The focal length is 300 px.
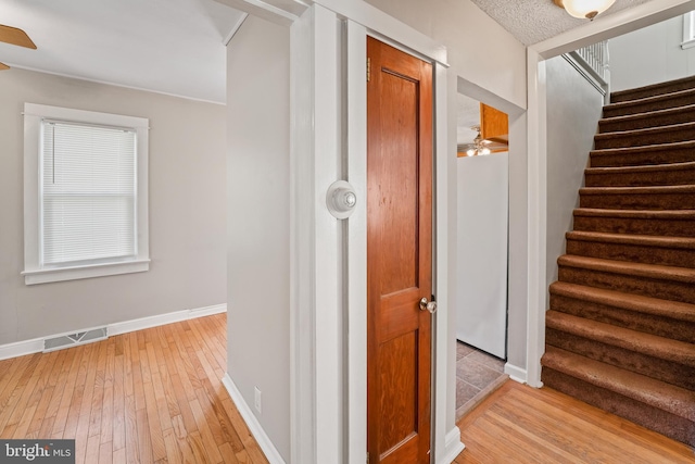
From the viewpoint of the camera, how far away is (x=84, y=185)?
121 inches

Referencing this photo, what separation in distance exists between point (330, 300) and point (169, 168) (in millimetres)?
3224

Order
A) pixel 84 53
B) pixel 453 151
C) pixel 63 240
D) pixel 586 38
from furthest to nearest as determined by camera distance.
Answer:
pixel 63 240
pixel 84 53
pixel 586 38
pixel 453 151

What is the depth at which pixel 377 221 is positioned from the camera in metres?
1.30

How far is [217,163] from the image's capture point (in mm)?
3824

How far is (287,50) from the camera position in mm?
1400

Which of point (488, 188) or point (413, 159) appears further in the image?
point (488, 188)

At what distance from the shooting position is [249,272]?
189 cm

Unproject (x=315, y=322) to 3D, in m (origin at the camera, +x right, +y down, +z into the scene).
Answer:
(-0.12, 0.34, 1.13)

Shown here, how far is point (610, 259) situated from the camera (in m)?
2.60

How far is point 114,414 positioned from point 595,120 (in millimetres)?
5258

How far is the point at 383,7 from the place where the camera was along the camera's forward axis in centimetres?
132

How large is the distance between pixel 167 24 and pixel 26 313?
2.91 metres

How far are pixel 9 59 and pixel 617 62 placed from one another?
7.39m

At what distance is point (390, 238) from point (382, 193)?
0.66 feet

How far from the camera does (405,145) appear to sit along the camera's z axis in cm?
140

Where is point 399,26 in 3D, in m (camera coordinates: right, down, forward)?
(0.23, -0.90, 1.33)

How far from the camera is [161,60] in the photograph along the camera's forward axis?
2643mm

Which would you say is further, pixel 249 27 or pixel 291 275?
pixel 249 27

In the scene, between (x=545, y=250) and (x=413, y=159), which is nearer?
(x=413, y=159)

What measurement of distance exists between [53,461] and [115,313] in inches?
73.0

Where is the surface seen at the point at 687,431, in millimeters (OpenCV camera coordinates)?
(1972, 1158, 1761)

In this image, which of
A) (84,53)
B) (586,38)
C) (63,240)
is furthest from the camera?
(63,240)
